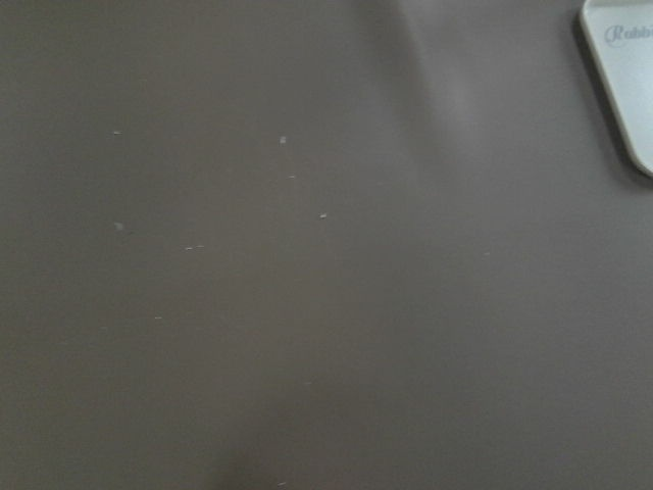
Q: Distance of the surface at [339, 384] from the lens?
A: I'd say 38.8 cm.
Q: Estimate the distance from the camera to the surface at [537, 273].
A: Somewhere near 43.4 cm.
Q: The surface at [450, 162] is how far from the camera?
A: Its depth is about 44.9 cm.
